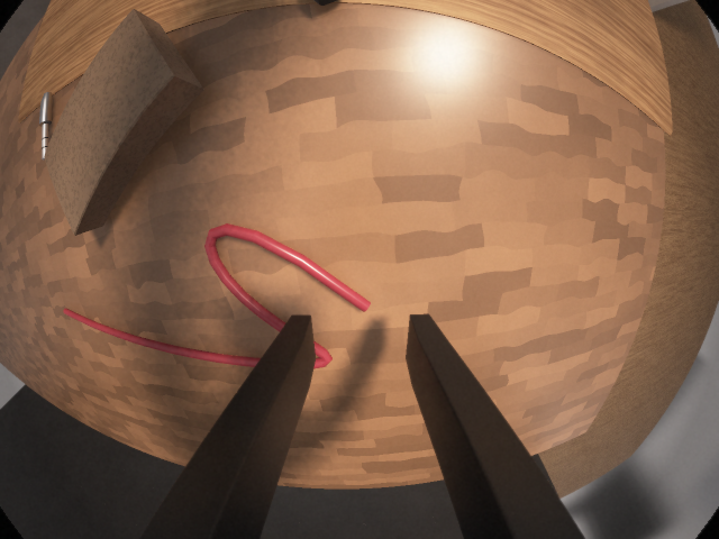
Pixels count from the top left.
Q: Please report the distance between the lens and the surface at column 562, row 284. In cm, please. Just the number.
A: 12.3
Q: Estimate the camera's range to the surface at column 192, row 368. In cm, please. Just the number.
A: 14.5
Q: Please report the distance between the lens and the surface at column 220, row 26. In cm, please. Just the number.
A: 7.9
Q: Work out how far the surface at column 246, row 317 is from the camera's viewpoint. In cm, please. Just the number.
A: 13.0
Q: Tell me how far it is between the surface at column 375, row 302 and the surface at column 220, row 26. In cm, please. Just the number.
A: 16.1
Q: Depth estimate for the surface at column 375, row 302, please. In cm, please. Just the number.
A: 12.6
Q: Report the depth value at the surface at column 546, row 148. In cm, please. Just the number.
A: 9.9
